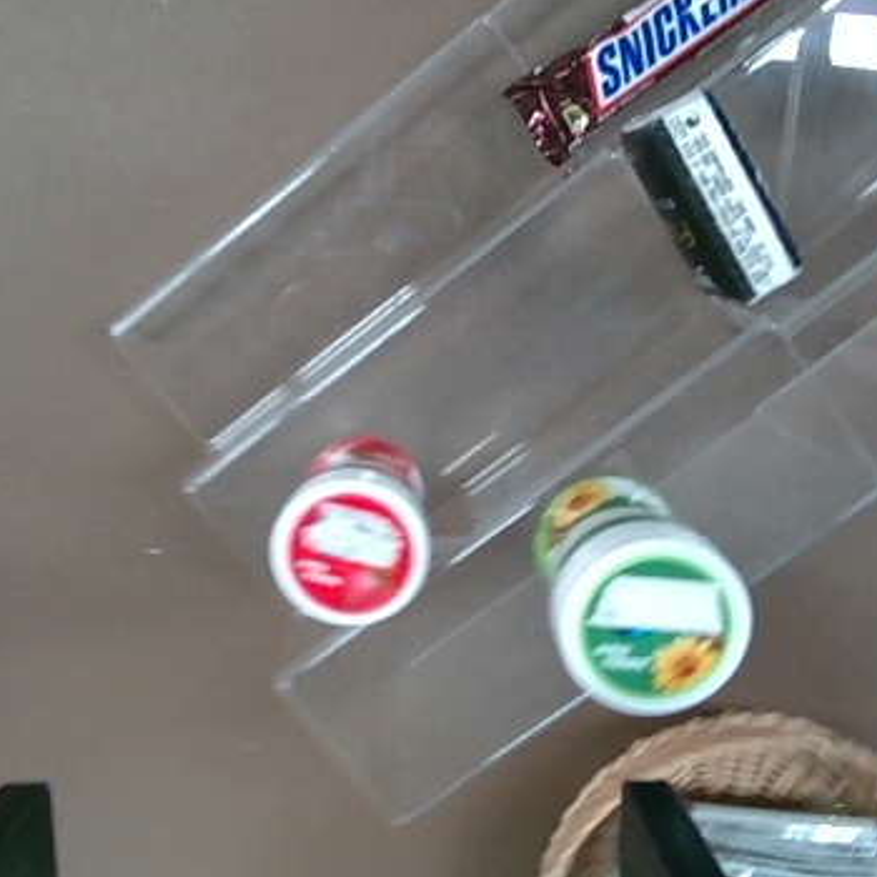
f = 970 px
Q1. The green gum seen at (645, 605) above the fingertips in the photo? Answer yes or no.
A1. Yes.

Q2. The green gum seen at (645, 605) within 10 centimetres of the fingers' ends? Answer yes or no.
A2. No.

